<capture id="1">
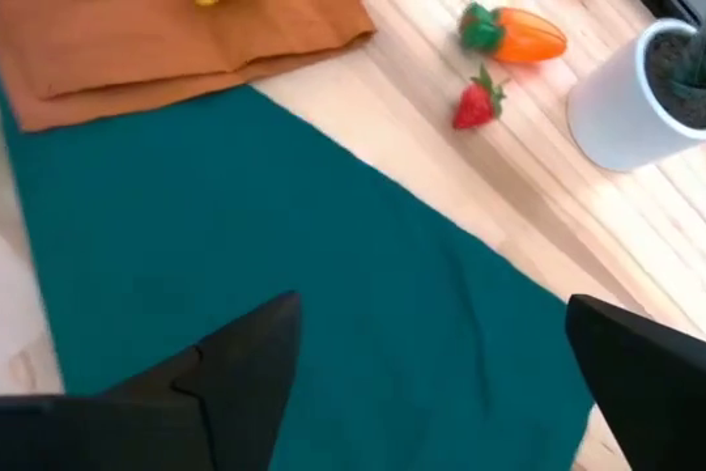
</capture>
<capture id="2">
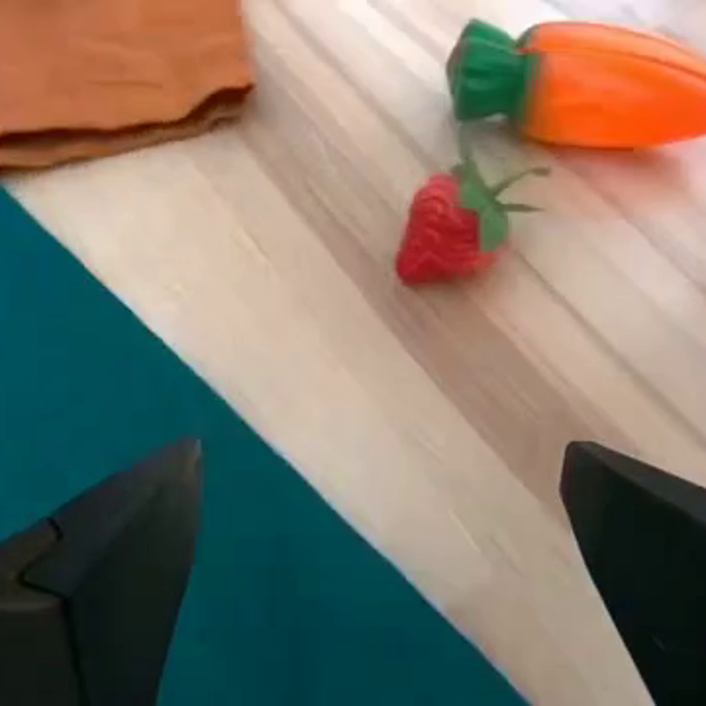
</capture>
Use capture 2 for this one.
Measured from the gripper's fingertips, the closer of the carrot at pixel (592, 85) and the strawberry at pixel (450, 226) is the strawberry.
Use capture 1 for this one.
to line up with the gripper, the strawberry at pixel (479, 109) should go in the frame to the left.
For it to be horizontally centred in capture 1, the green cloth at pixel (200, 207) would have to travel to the right.
